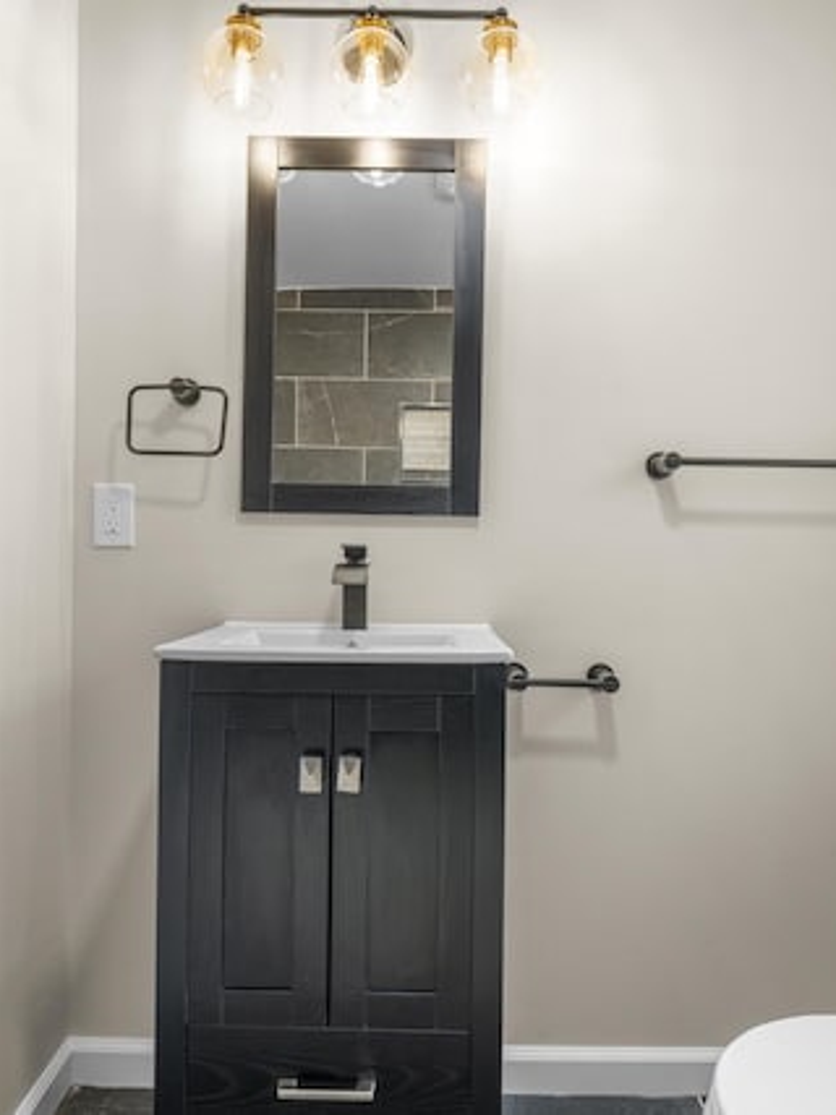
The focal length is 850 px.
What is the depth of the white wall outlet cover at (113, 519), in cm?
172.7
